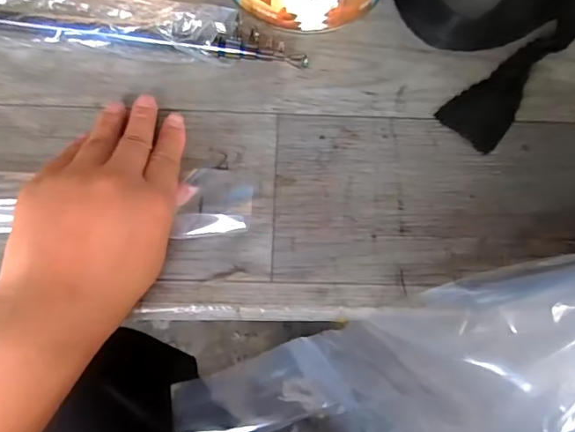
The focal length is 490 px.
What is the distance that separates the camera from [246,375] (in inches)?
18.38

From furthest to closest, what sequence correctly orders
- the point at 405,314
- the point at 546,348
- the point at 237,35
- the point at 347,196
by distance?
the point at 237,35
the point at 347,196
the point at 405,314
the point at 546,348

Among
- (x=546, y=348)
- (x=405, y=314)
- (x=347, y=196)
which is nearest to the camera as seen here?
(x=546, y=348)

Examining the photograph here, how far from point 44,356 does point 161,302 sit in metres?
0.074

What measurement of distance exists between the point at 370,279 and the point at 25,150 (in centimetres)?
23.3

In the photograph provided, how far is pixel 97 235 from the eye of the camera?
0.806 ft

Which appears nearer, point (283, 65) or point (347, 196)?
point (347, 196)

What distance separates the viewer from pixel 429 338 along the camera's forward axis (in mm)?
284

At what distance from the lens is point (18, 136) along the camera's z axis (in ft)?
1.069

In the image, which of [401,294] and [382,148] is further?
[382,148]

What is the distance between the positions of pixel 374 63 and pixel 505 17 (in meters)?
0.106

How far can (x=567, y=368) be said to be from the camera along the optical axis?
24.6 centimetres

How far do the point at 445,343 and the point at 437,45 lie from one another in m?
0.214

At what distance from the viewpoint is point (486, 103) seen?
0.334 meters

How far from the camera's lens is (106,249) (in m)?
0.246

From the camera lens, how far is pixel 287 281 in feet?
0.961

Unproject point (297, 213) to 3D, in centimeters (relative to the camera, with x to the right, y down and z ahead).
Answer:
(0.6, -0.2, 30.9)

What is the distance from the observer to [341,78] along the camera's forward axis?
34.8cm

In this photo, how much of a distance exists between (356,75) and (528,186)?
0.458 ft

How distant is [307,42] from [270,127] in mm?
77

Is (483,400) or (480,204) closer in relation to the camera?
(483,400)

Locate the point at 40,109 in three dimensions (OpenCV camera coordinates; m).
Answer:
(-0.165, -0.071, 0.335)

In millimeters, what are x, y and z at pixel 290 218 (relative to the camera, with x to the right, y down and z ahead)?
(2, 1, 308)
